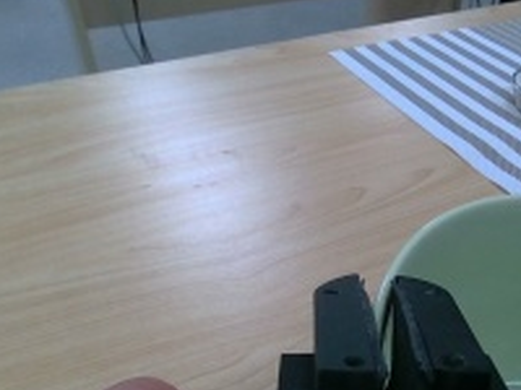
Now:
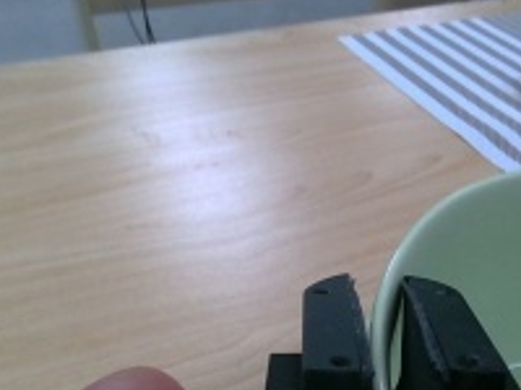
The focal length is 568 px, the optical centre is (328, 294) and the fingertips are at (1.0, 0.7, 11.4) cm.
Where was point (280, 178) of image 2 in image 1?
[276, 196]
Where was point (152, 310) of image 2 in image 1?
[156, 331]
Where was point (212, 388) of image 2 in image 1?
out of view
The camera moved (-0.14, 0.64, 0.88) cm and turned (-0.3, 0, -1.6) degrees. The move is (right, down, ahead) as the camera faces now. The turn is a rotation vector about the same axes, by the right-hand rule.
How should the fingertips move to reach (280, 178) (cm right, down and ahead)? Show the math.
In image 1: (276, 196)
Lens distortion: small
Without the rotation = (276, 196) rotated by (0.3, 0, 1.6) degrees = (279, 192)
Parallax in y = 192 - 178 = 14 px
Pixels from centre = 192 - 294 = -102 px
Depth = (focal length * move down - pixels from centre * move ahead) / parallax = (568 * 0.64 - (-102) * 0.88) / 14 = (363.52 - (-89.76)) / 14 = 453.28 / 14 = 32.4 cm
Right of the camera = (x - centre x) * depth / focal length = (280 - 328) * 32.4 / 568 = -2.7 cm
Down from the camera = (y - centre y) * depth / focal length = (178 - 294) * 32.4 / 568 = -6.6 cm
Offset = (right, down, depth) - fingertips = (-2.7, -6.6, 32.4) - (1.0, 0.7, 11.4) = (-3.7, -7.3, 21.0) cm
If I closed now, would that point be between the fingertips? no
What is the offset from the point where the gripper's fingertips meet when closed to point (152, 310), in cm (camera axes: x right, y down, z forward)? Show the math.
In image 1: (156, 331)
Lens distortion: small
Without the rotation = (156, 331) rotated by (0.3, 0, 1.6) degrees = (155, 323)
Parallax in y = 323 - 310 = 13 px
Pixels from centre = 323 - 294 = 29 px
Depth = (focal length * move down - pixels from centre * move ahead) / parallax = (568 * 0.64 - 29 * 0.88) / 13 = (363.52 - 25.52) / 13 = 338 / 13 = 26.0 cm
Right of the camera = (x - centre x) * depth / focal length = (152 - 328) * 26.0 / 568 = -8.1 cm
Down from the camera = (y - centre y) * depth / focal length = (310 - 294) * 26.0 / 568 = 0.7 cm
Offset = (right, down, depth) - fingertips = (-8.1, 0.7, 26.0) - (1.0, 0.7, 11.4) = (-9.1, 0.0, 14.6) cm
If I closed now, would that point be between the fingertips? no
